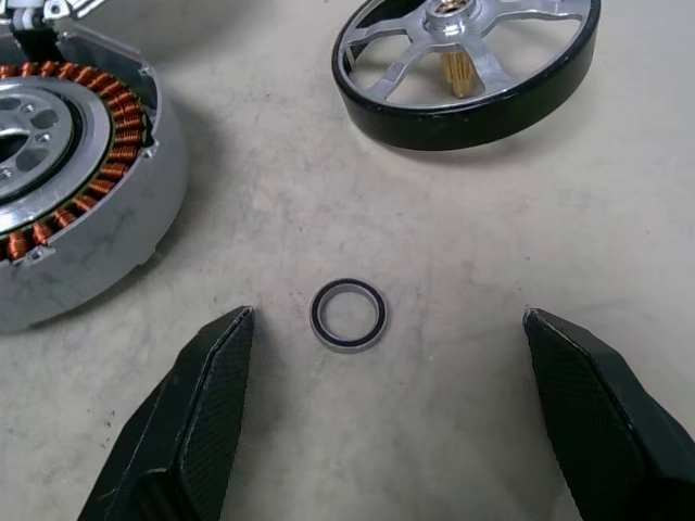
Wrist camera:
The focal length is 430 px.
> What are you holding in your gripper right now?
Nothing, the gripper is empty
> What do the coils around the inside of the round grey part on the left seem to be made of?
Copper wire
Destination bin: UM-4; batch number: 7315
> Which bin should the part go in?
The part should go in bin UM-4.
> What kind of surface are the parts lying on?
A scuffed, light grey flat surface
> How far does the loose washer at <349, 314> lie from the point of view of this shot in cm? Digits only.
11.0
